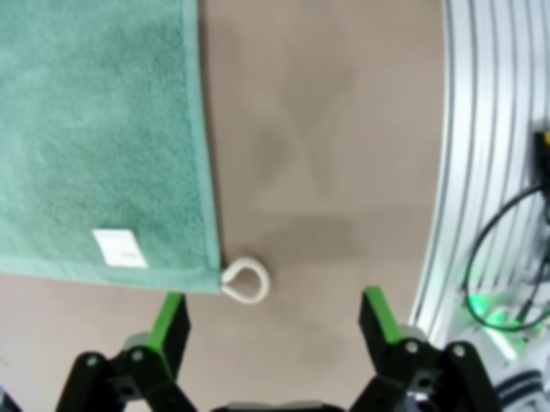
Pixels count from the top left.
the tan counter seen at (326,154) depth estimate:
16 cm.
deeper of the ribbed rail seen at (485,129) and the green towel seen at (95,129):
The ribbed rail.
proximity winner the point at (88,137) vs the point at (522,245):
The point at (88,137).
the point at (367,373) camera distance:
23 cm.
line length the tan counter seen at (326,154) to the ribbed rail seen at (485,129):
24 cm.
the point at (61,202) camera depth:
18 cm.
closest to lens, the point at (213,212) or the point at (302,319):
The point at (213,212).
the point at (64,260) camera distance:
20 cm.
